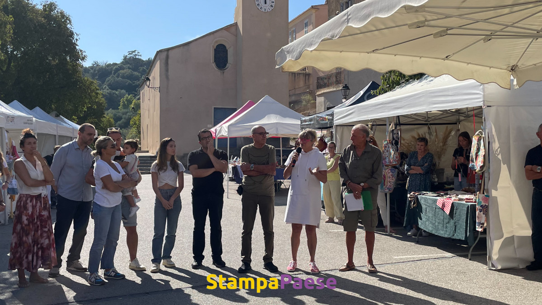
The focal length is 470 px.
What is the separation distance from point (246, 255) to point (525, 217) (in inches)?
147

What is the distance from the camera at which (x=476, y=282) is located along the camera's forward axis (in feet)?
18.2

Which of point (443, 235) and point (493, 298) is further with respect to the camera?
point (443, 235)

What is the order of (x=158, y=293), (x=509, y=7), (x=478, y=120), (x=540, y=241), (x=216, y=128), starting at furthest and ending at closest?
(x=216, y=128) → (x=478, y=120) → (x=540, y=241) → (x=158, y=293) → (x=509, y=7)

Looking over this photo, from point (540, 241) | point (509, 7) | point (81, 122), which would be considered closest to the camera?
point (509, 7)

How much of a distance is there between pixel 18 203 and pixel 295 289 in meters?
3.35

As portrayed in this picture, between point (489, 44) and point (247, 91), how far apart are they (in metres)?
25.4

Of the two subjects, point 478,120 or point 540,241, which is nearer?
point 540,241

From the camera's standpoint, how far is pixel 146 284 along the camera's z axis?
5520 millimetres

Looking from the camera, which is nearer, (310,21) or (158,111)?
(158,111)

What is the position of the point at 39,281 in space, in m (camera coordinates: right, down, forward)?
(-2.72, 1.52, 5.58)

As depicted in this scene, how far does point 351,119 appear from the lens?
9.34 m

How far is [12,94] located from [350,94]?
18735 mm

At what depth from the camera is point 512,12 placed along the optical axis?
4.35 m

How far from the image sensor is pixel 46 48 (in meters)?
26.8

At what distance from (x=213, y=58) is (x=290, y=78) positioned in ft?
26.1

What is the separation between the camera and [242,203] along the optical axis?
622cm

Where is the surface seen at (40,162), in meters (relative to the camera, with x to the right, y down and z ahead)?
(-2.79, 0.13, 5.75)

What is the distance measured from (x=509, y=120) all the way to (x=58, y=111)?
2741 centimetres

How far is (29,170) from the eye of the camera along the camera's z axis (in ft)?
18.3

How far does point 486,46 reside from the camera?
5.58 m

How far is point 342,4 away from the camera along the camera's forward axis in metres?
32.4

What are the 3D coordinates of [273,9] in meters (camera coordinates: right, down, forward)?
(0.16, -9.21, 30.64)
